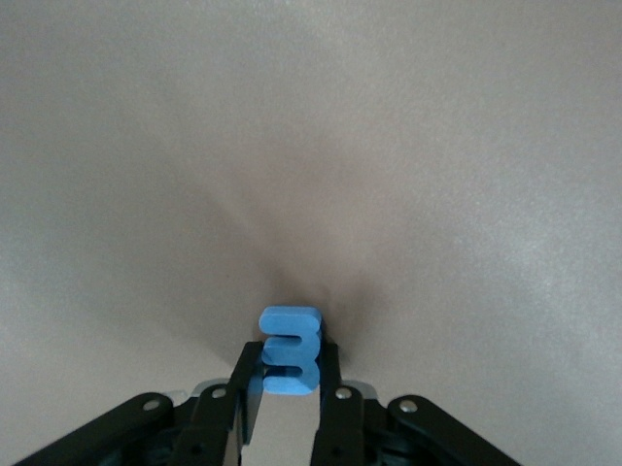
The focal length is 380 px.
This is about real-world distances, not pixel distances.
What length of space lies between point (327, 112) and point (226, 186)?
1.83 inches

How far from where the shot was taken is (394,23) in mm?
125

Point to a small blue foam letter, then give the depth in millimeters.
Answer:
(291, 349), 143 millimeters

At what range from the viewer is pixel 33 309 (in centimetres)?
16.5

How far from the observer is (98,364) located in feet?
0.551

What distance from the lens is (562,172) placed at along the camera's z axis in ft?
0.429

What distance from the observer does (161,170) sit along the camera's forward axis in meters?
0.144

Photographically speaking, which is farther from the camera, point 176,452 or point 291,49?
point 291,49

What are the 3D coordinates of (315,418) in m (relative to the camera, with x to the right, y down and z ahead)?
(0.001, 0.079, 0.164)

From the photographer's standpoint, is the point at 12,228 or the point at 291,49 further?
the point at 12,228

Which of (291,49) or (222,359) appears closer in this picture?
(291,49)

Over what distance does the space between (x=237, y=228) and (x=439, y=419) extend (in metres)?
0.095

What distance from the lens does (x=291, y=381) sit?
0.477 feet

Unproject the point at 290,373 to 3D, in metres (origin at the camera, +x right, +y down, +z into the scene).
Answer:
(-0.009, 0.053, 0.147)

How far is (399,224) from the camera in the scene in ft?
0.461

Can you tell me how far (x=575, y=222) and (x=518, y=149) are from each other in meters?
0.034

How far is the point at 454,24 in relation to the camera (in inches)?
4.86

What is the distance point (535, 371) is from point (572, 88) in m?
0.106
